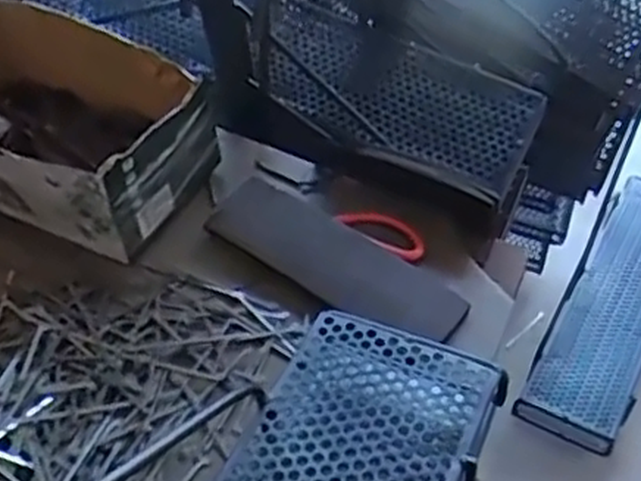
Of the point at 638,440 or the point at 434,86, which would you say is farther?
the point at 638,440

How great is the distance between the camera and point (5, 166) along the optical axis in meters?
0.74

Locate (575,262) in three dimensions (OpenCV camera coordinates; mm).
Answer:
(436, 38, 1397)

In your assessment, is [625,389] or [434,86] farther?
[625,389]

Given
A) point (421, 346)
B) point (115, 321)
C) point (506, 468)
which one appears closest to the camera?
point (421, 346)

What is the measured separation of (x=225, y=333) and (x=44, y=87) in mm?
410

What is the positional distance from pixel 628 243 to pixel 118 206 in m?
1.03

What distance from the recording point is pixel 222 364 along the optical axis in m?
0.69

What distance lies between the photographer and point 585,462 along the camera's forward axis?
120.4cm

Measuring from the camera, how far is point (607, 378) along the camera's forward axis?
1259 mm

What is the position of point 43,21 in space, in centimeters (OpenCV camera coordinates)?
(-29.5, -23.3, 88.4)

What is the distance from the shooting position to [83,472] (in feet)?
1.98

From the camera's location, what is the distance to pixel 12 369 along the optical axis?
0.66m

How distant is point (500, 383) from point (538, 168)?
1.999 ft

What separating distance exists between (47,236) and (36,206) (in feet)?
0.11

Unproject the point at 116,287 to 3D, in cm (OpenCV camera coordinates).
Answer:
(-18.5, 4.3, 75.0)

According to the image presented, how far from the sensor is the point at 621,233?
1.48 metres

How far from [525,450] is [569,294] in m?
0.33

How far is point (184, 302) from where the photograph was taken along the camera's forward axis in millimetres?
740

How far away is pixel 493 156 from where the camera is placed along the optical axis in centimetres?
89.2

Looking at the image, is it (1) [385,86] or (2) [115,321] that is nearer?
(2) [115,321]

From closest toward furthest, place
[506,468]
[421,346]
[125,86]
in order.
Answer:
[421,346], [125,86], [506,468]

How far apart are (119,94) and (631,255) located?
951mm
